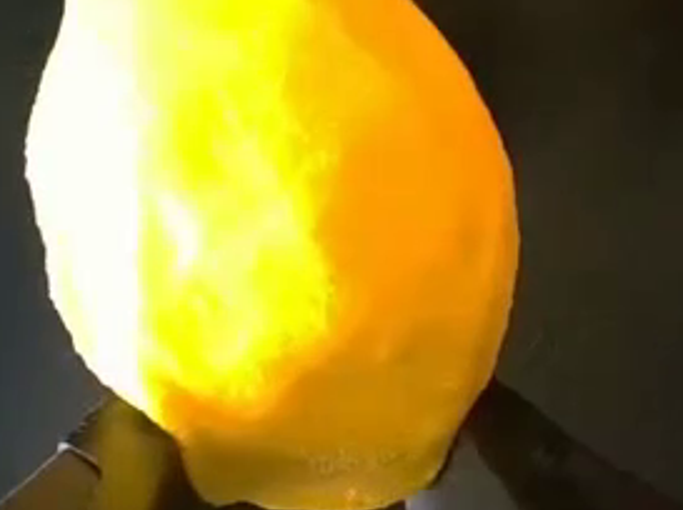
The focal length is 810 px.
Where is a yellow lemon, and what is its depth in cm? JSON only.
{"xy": [268, 201], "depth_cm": 7.2}
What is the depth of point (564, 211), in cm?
13.0
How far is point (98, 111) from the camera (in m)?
0.08
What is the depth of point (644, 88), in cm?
12.0
